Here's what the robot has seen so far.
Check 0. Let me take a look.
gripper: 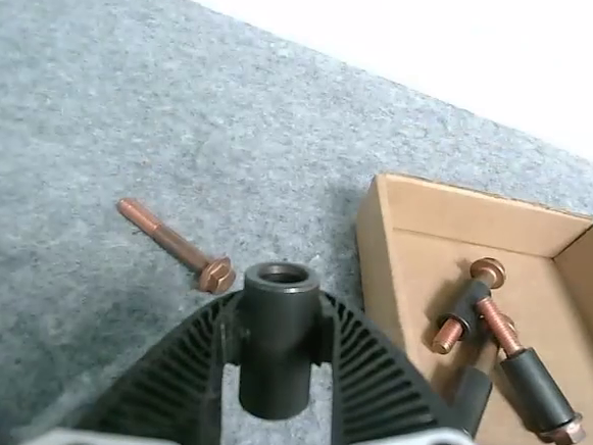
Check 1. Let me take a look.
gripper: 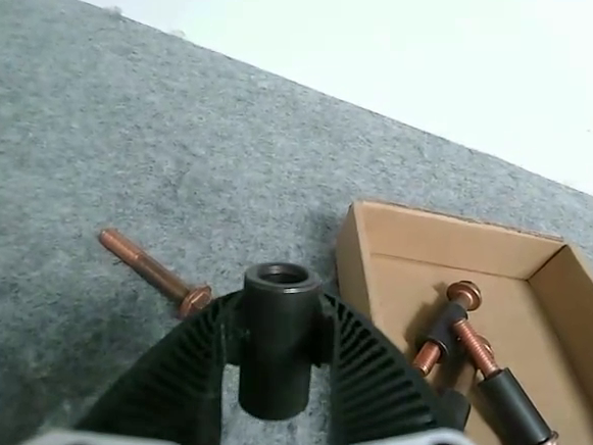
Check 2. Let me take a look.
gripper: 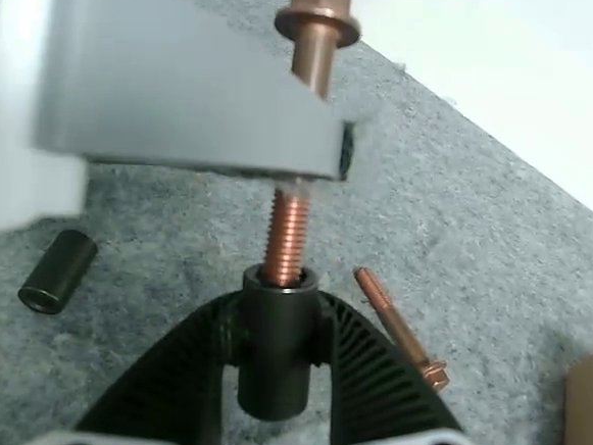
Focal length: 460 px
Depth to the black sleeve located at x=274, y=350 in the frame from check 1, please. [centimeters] 11.5 centimeters.
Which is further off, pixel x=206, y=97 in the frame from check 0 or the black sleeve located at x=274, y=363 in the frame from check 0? Pixel x=206, y=97 in the frame from check 0.
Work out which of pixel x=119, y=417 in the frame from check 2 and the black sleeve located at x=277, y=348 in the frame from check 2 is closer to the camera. Pixel x=119, y=417 in the frame from check 2.
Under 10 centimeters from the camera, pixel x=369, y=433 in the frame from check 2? Yes.
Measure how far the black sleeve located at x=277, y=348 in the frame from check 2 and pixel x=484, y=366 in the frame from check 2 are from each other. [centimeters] 18.1 centimeters.
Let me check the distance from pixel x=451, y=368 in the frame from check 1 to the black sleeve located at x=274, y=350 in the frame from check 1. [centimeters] 16.4 centimeters.
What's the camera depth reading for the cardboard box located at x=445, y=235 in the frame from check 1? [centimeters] 28.9 centimeters.
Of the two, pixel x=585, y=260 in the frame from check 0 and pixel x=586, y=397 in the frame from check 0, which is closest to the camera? Pixel x=586, y=397 in the frame from check 0.
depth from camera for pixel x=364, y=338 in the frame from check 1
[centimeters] 10.7 centimeters.
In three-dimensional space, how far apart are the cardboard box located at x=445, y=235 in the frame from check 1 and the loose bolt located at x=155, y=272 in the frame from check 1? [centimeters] 17.5 centimeters.
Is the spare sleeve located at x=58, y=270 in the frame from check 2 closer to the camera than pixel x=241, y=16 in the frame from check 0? Yes.
